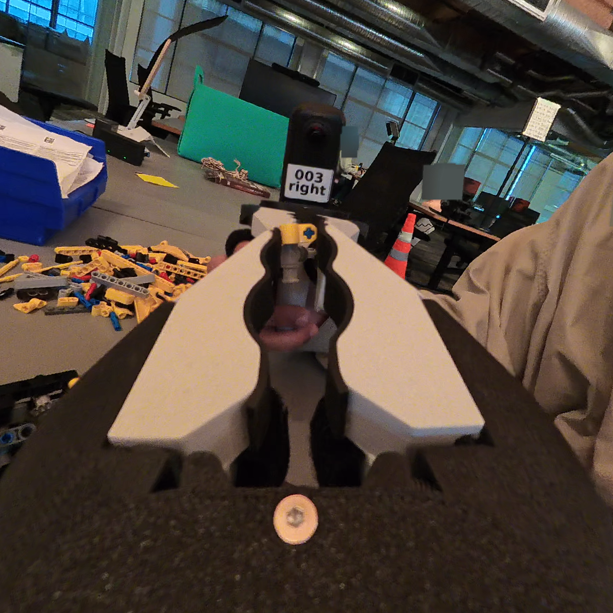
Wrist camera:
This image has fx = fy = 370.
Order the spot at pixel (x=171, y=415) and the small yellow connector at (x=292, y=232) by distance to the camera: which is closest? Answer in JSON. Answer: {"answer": "spot at pixel (x=171, y=415)"}
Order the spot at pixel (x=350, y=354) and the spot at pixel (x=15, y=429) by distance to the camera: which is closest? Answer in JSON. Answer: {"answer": "spot at pixel (x=350, y=354)"}
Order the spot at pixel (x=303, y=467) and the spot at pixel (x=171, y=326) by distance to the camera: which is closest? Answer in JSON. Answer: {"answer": "spot at pixel (x=171, y=326)"}
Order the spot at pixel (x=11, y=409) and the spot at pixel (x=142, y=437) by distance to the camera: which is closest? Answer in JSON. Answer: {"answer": "spot at pixel (x=142, y=437)"}
